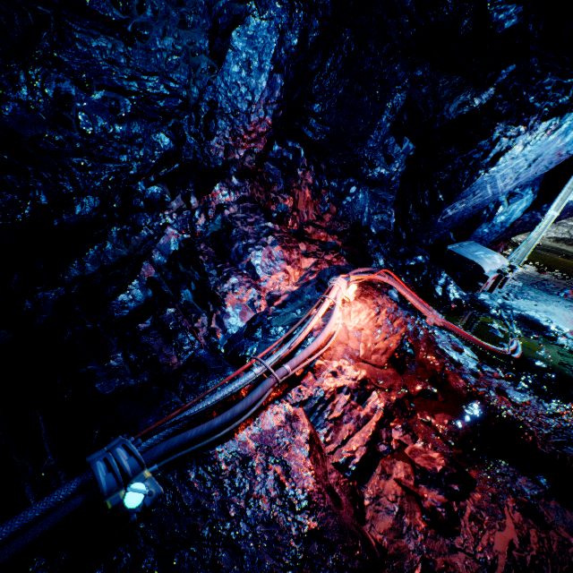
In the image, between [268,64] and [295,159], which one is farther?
[295,159]

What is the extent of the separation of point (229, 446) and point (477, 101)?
5.70 meters

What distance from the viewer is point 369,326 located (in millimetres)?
3703

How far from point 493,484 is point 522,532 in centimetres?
37

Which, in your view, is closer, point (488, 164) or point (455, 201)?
point (488, 164)

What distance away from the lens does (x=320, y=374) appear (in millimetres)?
2807

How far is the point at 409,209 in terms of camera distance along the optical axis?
6531 millimetres

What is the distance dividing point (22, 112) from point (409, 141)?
18.0 feet

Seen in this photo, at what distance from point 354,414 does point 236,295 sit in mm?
1632

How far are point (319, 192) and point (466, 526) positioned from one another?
14.1 ft

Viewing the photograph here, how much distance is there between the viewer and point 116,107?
2498 millimetres

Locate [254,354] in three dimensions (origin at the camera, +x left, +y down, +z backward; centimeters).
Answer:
(30, 65, -272)

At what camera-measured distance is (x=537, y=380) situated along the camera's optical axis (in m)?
3.99

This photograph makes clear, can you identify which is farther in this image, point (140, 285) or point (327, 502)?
point (140, 285)

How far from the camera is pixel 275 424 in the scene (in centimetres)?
221

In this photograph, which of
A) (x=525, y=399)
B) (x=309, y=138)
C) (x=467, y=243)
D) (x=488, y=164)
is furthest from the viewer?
(x=467, y=243)

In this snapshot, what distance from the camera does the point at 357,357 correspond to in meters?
3.30

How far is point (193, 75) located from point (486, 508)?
4376mm

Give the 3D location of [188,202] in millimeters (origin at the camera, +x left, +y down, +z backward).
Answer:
(1115, -952, -3258)

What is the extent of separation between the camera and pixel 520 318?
19.7ft

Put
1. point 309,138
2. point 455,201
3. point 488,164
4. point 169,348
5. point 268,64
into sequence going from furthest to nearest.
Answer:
1. point 455,201
2. point 488,164
3. point 309,138
4. point 268,64
5. point 169,348

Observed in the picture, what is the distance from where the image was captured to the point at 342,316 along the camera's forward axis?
3.40m

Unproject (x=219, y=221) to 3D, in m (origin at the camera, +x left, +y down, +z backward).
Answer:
(0.80, -0.78, -3.43)
